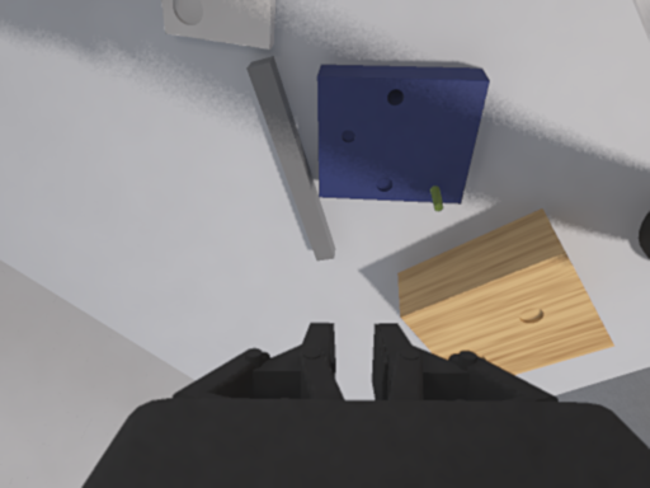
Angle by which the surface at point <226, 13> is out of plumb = 90°
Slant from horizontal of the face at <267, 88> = 0°
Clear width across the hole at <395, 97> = 11 mm
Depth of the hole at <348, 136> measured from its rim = 4 mm
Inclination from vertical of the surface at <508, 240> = 0°
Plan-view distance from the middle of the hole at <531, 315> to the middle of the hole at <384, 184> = 157 mm
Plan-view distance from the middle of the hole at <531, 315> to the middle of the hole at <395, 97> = 202 mm
